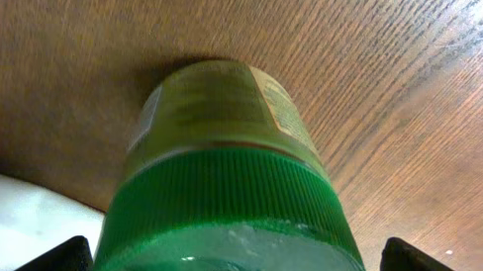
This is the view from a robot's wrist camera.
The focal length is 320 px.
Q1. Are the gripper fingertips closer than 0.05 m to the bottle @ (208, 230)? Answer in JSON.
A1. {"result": true}

